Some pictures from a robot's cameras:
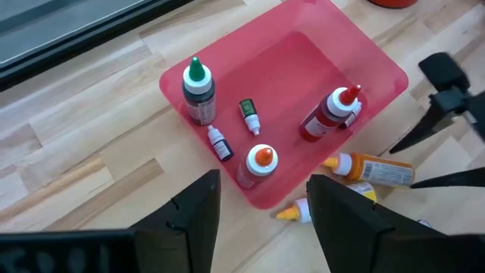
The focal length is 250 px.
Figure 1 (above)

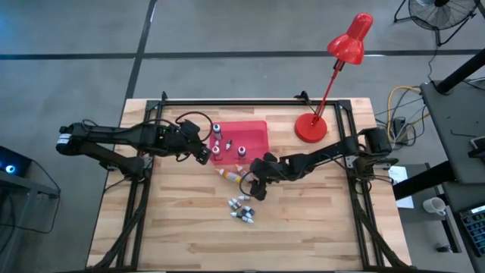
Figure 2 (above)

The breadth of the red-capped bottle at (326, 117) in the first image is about 32 mm.
